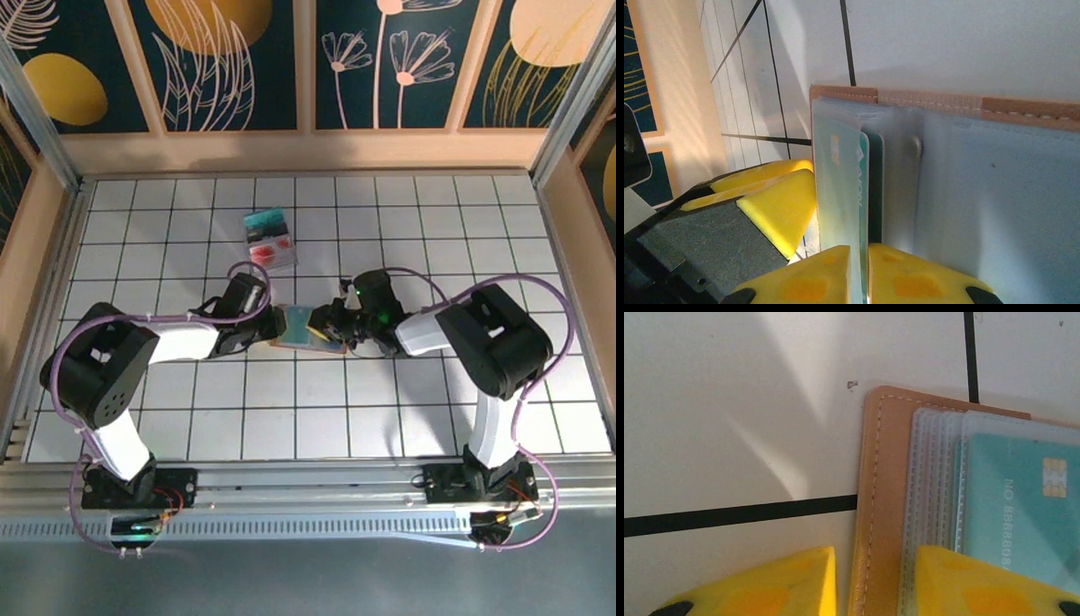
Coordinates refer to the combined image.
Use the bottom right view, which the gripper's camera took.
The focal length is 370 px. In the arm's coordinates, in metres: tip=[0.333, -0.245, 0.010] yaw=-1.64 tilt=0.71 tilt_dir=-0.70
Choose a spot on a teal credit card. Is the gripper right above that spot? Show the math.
Teal credit card: pixel (1038, 501)
Going straight down, the gripper lands at: (871, 561)
Gap right in the image ~ 0.045 m
Gap up in the image ~ 0.014 m
Image right, in the arm's axes = (cos(yaw), sin(yaw)) = (cos(-1.64), sin(-1.64)) = (-0.069, -0.998)
Image up, in the arm's axes = (-sin(yaw), cos(yaw)) = (0.998, -0.069)
Move = gap right * image right + gap up * image up = 0.045 * (-0.069, -0.998) + 0.014 * (0.998, -0.069) = (0.011, -0.046) m
Target = tip + move = (0.333, -0.245) + (0.011, -0.046) = (0.344, -0.291) m
Distance to move = sqrt(0.011**2 + (-0.046)**2) = 0.047 m
Lined up (within 0.02 m)? 0.047 >= 0.02, so no
